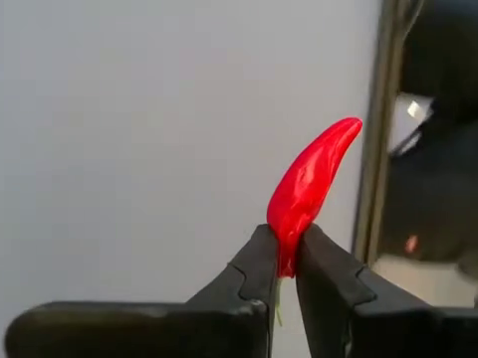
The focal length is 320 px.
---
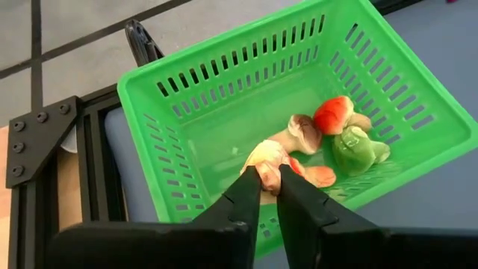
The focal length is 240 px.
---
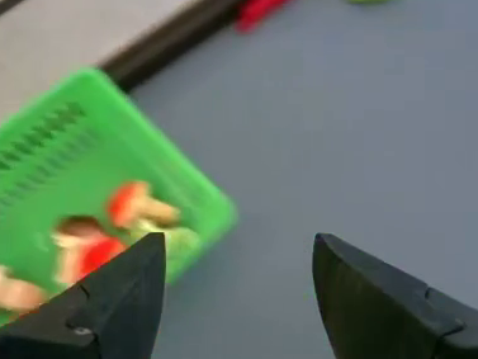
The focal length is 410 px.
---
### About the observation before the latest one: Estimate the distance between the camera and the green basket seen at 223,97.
I'd estimate 183 mm.

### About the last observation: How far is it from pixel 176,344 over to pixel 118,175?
My estimate is 103 mm.

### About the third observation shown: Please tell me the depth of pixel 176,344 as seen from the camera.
It's 215 mm away.

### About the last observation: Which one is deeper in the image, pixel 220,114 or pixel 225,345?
Pixel 220,114 is the farther one.

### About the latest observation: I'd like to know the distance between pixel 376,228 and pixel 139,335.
The distance is about 184 mm.

